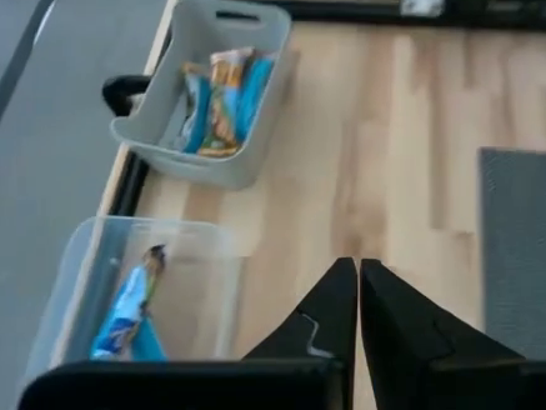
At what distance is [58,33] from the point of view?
180.3 centimetres

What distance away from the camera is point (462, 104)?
1.497 ft

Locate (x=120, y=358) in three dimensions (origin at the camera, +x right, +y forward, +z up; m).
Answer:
(-0.127, 0.356, -0.129)

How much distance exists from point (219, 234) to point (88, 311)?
0.14 meters

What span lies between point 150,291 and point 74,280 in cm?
6.9

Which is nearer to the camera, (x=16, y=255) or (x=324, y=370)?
(x=324, y=370)

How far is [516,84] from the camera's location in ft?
1.50

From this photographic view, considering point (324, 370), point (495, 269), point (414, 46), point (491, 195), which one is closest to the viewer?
point (324, 370)

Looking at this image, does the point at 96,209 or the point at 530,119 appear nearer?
the point at 530,119

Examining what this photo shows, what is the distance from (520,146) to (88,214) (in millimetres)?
1355

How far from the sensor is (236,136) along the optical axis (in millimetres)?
442

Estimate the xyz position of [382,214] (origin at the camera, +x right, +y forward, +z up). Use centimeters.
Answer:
(11.7, 41.9, -1.0)

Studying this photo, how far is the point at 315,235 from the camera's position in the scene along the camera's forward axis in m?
0.42

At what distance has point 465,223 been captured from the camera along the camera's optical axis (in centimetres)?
40.2

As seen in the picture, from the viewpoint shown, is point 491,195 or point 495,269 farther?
point 491,195

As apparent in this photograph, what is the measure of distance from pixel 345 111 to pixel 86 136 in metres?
1.34

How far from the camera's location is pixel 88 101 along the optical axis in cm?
163.3

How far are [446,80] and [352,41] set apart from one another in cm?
13.0

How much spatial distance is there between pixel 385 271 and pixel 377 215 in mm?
335

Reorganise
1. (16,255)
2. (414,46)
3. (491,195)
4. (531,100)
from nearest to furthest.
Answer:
(491,195), (531,100), (414,46), (16,255)

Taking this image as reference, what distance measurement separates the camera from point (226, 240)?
0.43 meters

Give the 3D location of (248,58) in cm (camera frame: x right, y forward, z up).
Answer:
(-2.8, 47.9, 17.2)

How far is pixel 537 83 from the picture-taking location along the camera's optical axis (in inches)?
17.83
